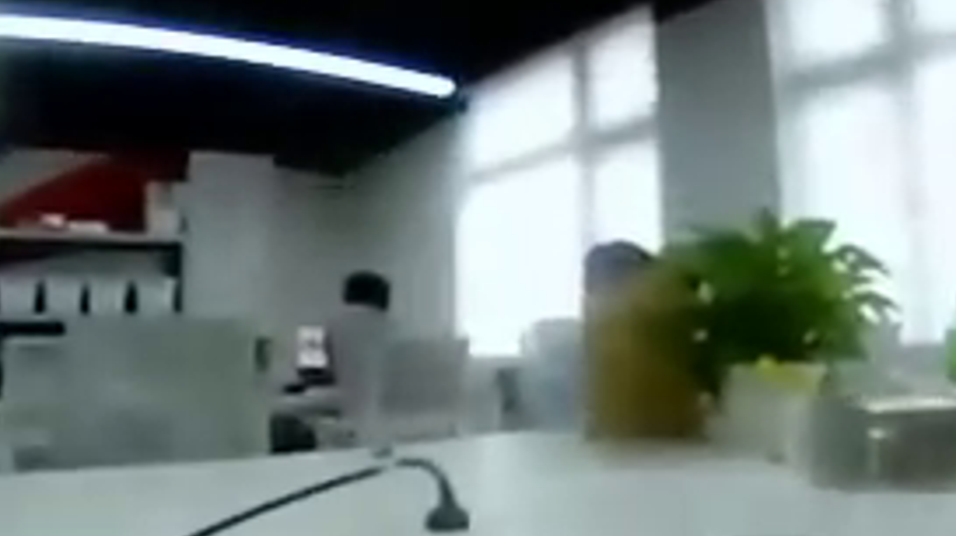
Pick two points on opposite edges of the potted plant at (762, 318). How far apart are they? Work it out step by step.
True size ≈ 29.3 cm
Endpoints: (676, 247), (825, 369)
Size in pixels = √((825 − 676)² + (369 − 247)²) = 193 px
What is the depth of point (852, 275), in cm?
99.7
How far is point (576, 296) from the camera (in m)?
3.83
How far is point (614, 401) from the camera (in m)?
1.22
